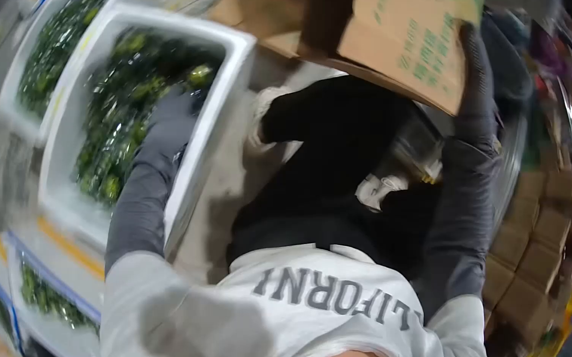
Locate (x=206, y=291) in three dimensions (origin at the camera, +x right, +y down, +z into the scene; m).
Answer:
(-0.068, 0.098, 0.178)

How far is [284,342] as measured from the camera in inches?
6.17

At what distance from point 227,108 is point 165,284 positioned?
572 millimetres

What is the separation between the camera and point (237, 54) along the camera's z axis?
1.244ft

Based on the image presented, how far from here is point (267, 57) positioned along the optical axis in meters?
0.624

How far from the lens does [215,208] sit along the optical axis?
0.679 metres

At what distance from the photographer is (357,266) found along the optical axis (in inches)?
9.19

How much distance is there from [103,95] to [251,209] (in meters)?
0.451

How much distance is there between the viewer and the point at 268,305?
0.178 m

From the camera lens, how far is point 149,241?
297 millimetres

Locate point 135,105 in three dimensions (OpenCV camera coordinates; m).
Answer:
(-0.327, -0.171, 0.421)

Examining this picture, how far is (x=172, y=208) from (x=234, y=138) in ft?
1.134

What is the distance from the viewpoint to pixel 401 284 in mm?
232

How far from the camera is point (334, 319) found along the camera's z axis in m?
0.188

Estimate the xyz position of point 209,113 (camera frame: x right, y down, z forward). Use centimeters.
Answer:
(-13.1, -11.6, 38.1)

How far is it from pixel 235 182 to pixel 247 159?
0.267 feet

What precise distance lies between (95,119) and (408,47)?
2.011ft

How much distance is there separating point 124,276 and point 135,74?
436 mm
